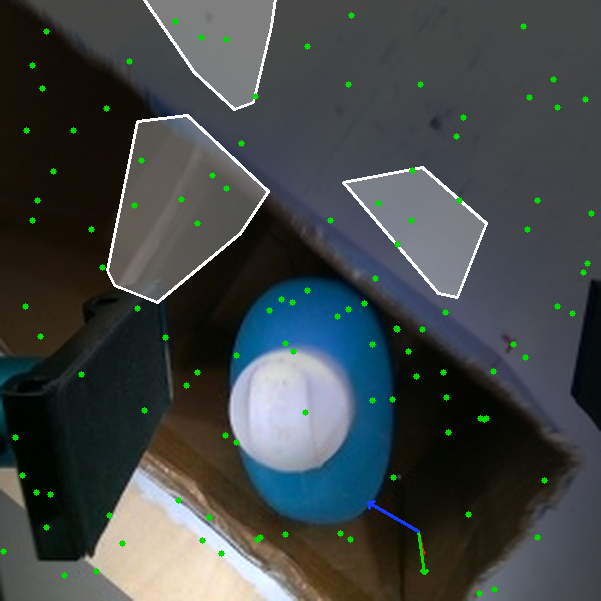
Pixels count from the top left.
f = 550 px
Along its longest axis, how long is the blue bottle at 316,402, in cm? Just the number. 7.8
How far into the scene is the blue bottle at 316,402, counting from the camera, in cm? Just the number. 13.7
